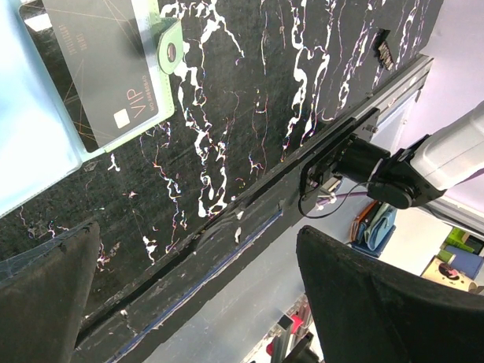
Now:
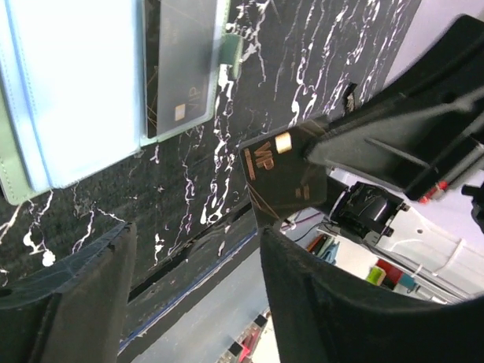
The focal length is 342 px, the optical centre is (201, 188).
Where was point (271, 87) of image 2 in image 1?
[255, 61]
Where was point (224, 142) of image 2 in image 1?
[205, 133]
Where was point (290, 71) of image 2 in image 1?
[279, 37]
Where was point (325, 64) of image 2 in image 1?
[333, 17]
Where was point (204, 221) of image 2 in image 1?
[204, 214]
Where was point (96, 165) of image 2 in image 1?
[27, 192]
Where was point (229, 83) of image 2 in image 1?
[190, 69]
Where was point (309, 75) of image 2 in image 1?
[312, 36]
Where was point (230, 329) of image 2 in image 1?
[275, 305]
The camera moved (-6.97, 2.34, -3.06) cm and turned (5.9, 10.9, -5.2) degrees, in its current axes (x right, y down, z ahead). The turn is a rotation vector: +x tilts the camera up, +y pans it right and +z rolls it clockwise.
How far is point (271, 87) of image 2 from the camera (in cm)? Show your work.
Same point in image 1: (255, 61)
Lens distortion: small
Corrected for the turn = (255, 61) rotated by (-5.9, -10.9, 5.2) degrees = (198, 103)
Parallax in x = 198 - 271 = -73 px
Pixels from centre = 198 - 201 = -3 px
Depth = (focal length * move right - pixels from centre * move ahead) / parallax = (342 * (-6.97) - (-3) * (-3.06)) / (-73) = (-2383.74 - 9.18) / (-73) = -2392.92 / (-73) = 32.8 cm
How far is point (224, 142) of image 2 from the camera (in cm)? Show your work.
Same point in image 1: (205, 133)
Lens distortion: small
Corrected for the turn = (205, 133) rotated by (-5.9, -10.9, 5.2) degrees = (143, 166)
Parallax in x = 143 - 224 = -81 px
Pixels from centre = 143 - 201 = -58 px
Depth = (focal length * move right - pixels from centre * move ahead) / parallax = (342 * (-6.97) - (-58) * (-3.06)) / (-81) = (-2383.74 - 177.48) / (-81) = -2561.22 / (-81) = 31.6 cm
